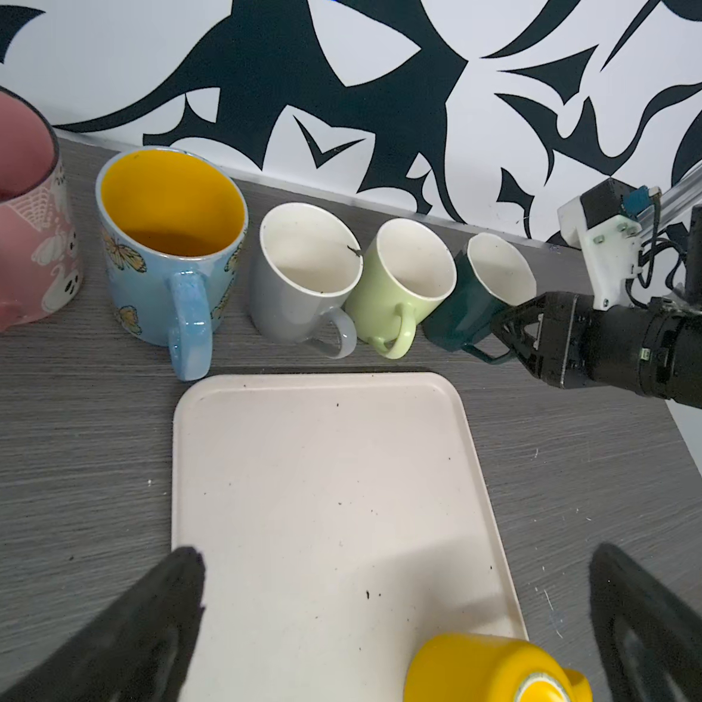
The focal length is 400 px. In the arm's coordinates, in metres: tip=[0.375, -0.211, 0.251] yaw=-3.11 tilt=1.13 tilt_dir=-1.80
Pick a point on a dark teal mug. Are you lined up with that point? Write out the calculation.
Dark teal mug: pixel (478, 292)
Where the gripper would land, going straight down: (225, 612)
Error right in the image ≈ 0.159 m
Error up in the image ≈ 0.236 m
Image right, in the arm's axes = (cos(yaw), sin(yaw)) = (cos(-3.11), sin(-3.11)) = (-1.000, -0.032)
Image up, in the arm's axes = (-sin(yaw), cos(yaw)) = (0.032, -1.000)
Move = error right × image right + error up × image up = 0.159 × (-1.000, -0.032) + 0.236 × (0.032, -1.000) = (-0.151, -0.241) m
Target = tip + move = (0.375, -0.211) + (-0.151, -0.241) = (0.224, -0.452) m
Distance to move = √((-0.151)² + (-0.241)²) = 0.284 m
Lined up (within 0.02 m)? 0.284 ≥ 0.02, so no
